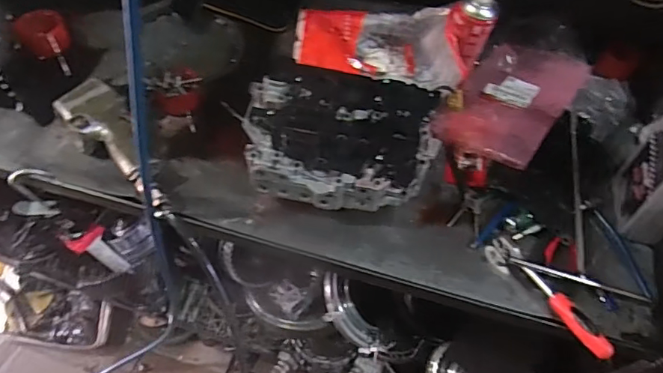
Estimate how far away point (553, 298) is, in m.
0.64
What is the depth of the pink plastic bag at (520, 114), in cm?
87.6
